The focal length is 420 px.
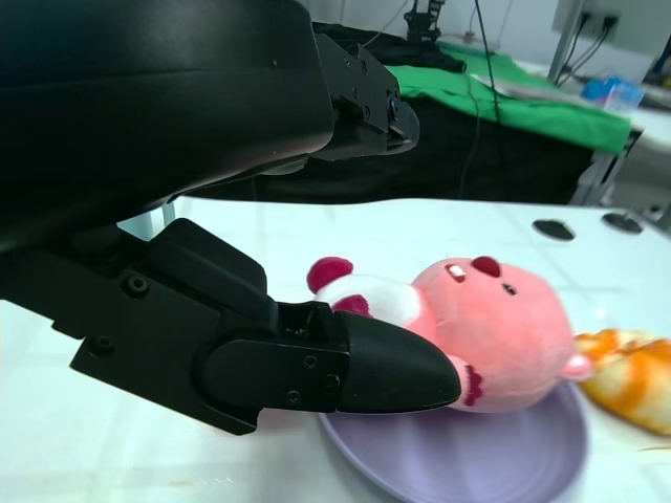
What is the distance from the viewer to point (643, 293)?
1.665 feet

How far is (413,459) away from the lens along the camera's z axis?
0.914 ft

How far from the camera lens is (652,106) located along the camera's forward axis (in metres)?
1.332

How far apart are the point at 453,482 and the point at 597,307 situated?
30.7 centimetres

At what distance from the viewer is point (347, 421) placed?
29.5 cm

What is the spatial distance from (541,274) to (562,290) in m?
0.033

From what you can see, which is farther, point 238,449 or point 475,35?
point 475,35

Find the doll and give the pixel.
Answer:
(472, 326)

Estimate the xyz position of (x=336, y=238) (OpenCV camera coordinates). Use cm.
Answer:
(-0.6, -1.6, 51.1)

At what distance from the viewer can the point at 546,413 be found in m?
0.324

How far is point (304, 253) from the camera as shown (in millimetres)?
474

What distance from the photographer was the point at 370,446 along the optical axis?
0.921ft

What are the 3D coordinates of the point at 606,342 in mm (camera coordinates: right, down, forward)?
(248, 85, 386)

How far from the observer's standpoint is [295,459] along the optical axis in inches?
10.68

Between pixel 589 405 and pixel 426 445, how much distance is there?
16.0 centimetres

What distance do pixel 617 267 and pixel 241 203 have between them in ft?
1.668

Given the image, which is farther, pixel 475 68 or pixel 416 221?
pixel 475 68

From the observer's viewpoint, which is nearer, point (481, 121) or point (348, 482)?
point (348, 482)
